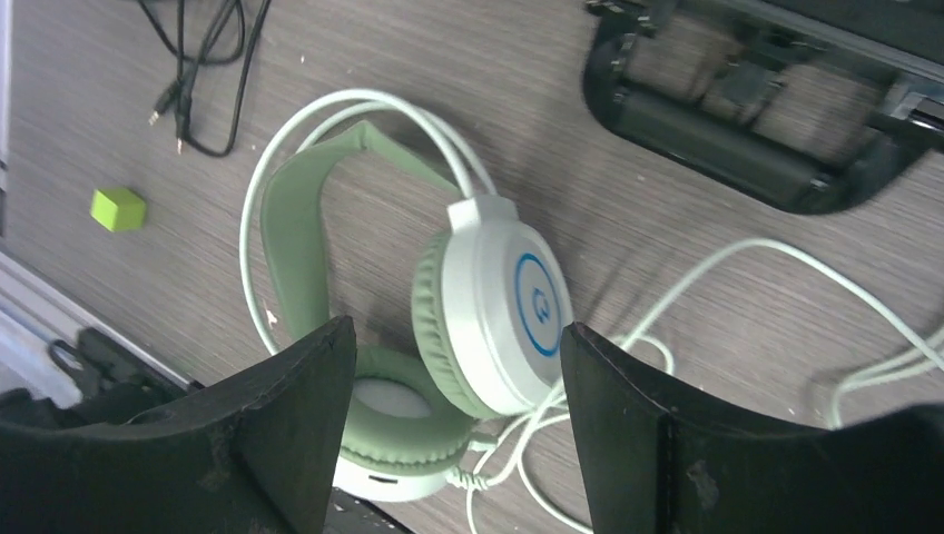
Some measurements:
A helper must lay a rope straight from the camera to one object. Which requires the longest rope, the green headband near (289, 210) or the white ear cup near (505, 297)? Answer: The green headband
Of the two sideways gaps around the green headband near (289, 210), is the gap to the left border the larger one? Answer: No
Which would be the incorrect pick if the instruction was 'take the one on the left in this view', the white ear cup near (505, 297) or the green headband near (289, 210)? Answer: The white ear cup
